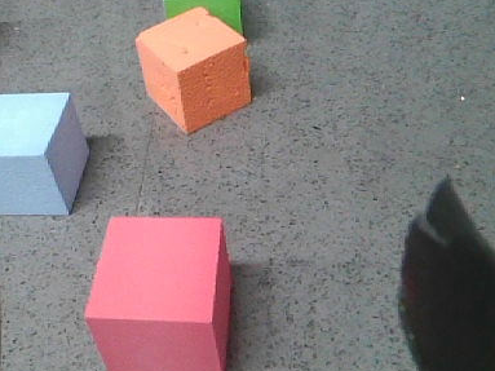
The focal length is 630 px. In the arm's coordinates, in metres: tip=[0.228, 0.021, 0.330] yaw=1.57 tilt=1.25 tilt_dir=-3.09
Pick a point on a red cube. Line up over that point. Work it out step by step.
Red cube: pixel (157, 316)
Where the gripper would land: below the image
Gap right in the image ~ -0.044 m
Gap up in the image ~ 0.100 m
Image right, in the arm's axes = (cos(yaw), sin(yaw)) = (cos(1.57), sin(1.57)) = (0.001, 1.000)
Image up, in the arm's axes = (-sin(yaw), cos(yaw)) = (-1.000, 0.001)
Move = gap right * image right + gap up * image up = -0.044 * (0.001, 1.000) + 0.100 * (-1.000, 0.001) = (-0.100, -0.044) m
Goal = tip + move = (0.228, 0.021) + (-0.100, -0.044) = (0.128, -0.023) m
Distance to move = sqrt((-0.100)**2 + (-0.044)**2) = 0.109 m
Lined up before moving (within 0.02 m)? 0.109 >= 0.02, so no
